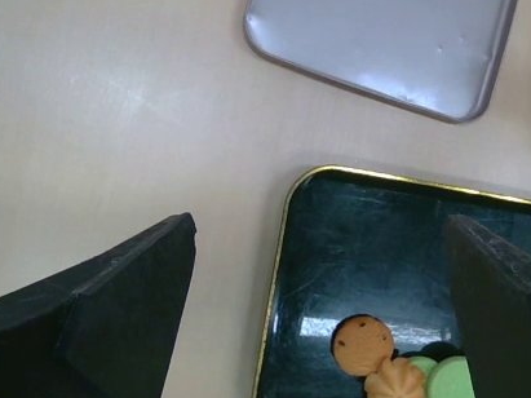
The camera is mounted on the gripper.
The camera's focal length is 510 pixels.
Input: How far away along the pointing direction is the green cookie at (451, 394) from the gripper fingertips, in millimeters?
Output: ~17 mm.
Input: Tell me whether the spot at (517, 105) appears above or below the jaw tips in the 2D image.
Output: Above.
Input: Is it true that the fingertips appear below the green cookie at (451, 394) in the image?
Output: No.
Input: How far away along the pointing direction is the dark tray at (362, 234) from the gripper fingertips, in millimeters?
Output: ~105 mm.
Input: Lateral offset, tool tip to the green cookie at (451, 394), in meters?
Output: Right by 0.084 m.
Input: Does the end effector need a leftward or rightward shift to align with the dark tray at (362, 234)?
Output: Right.
